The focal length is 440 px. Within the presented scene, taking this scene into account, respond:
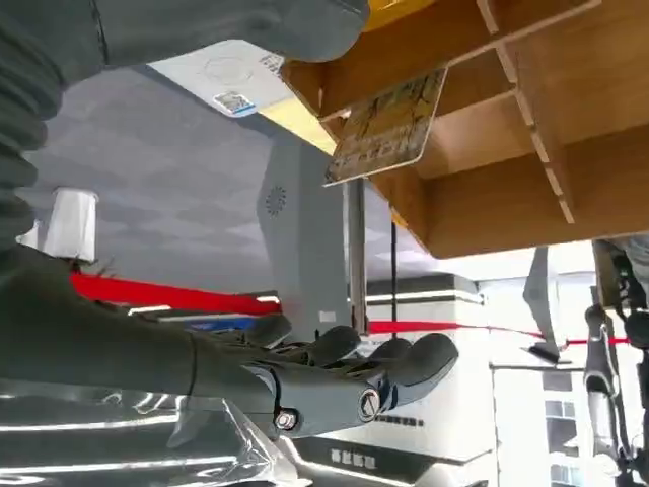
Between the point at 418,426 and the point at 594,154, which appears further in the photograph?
the point at 418,426

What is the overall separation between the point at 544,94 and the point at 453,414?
5.342 metres

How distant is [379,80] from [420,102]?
0.035 metres

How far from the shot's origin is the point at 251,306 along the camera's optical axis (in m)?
1.195

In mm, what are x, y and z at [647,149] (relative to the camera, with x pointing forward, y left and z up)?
(244, -181, 53)

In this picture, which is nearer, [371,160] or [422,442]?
[371,160]

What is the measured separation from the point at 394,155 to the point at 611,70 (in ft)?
0.450

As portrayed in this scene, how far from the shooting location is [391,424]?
533.9 centimetres

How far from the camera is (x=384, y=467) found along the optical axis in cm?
524.9

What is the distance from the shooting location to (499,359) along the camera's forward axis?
225.96 inches

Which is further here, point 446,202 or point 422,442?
point 422,442

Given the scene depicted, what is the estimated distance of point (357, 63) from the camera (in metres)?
0.231

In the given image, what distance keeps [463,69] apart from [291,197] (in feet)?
3.537

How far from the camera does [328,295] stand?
1.254m

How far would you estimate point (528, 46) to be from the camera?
219mm

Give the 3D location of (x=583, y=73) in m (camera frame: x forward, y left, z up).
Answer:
(0.228, -0.136, 0.089)

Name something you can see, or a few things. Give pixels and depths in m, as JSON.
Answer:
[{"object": "card", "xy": [388, 126], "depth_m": 0.196}]

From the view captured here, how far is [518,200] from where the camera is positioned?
0.285 meters
